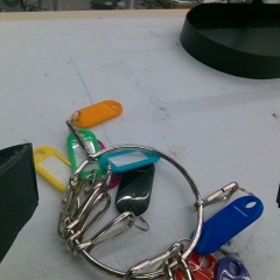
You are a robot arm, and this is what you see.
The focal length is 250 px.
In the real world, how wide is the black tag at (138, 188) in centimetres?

2.1 centimeters

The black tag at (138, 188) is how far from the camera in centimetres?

16.6 centimeters

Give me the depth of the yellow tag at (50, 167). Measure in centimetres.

17.3 centimeters

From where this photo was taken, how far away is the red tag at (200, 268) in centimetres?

13.7 centimeters

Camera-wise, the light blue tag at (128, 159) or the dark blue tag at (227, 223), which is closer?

The dark blue tag

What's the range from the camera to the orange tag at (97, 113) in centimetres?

21.3 centimeters

